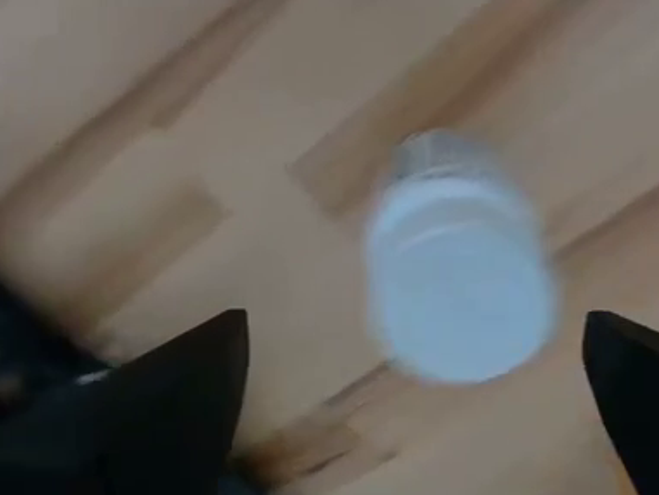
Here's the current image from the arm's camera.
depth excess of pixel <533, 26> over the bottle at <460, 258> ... 6.3 cm.
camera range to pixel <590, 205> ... 21.2 cm.
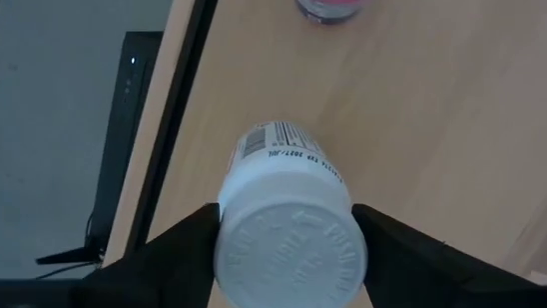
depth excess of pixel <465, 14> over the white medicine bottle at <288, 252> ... 7.3 cm.
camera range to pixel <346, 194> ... 10.5 cm.
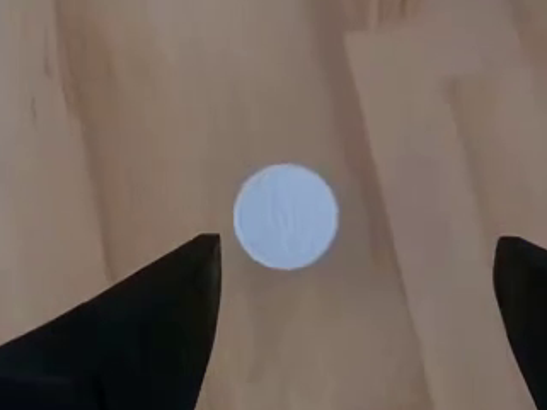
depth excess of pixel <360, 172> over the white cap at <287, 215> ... 8.0 cm.
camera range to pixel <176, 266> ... 9.1 cm.
